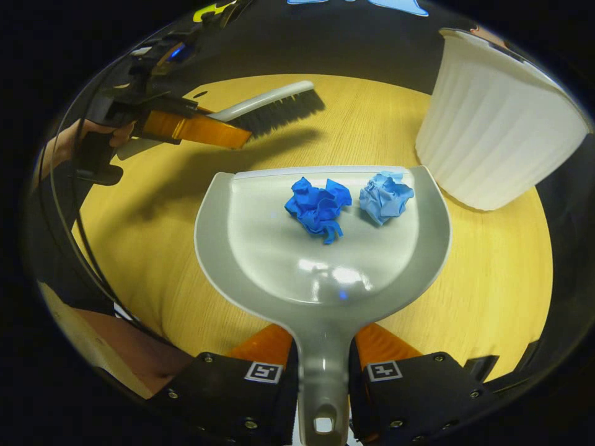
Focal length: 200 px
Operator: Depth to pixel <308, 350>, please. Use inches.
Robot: 3.7
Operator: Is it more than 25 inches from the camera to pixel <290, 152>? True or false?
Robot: false
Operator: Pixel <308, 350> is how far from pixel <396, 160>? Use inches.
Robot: 12.3
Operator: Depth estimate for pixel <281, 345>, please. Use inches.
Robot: 3.8
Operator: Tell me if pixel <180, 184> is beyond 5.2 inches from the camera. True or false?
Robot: true
